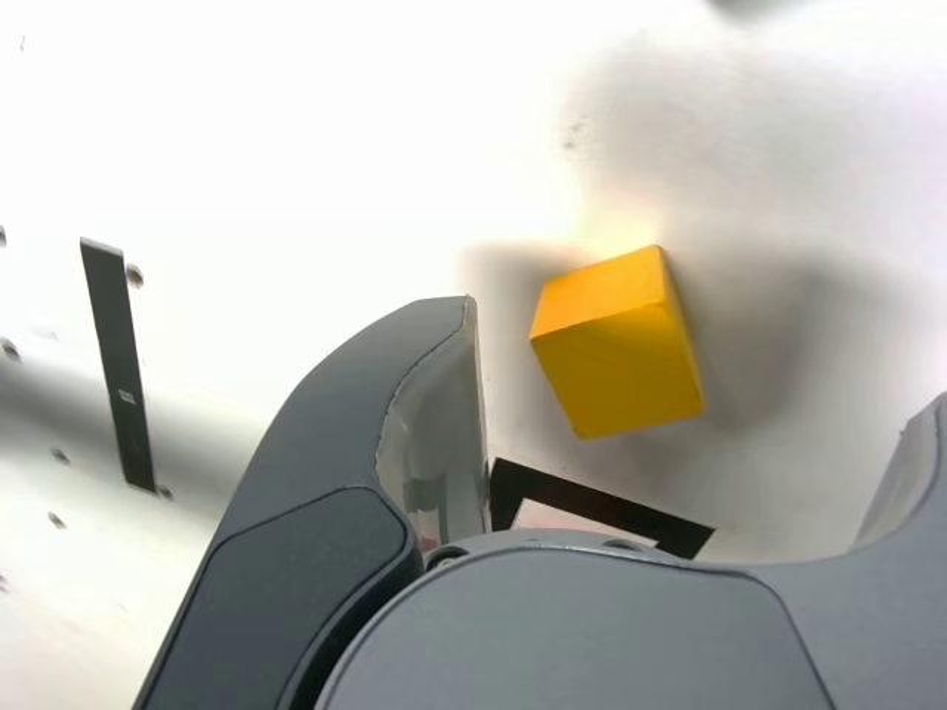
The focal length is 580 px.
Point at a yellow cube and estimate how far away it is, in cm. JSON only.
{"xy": [610, 340], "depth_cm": 16.2}
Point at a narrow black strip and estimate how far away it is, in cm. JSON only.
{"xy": [104, 262], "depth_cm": 24.0}
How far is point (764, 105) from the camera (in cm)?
15.8
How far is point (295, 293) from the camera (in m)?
0.23
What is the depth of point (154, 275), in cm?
23.8
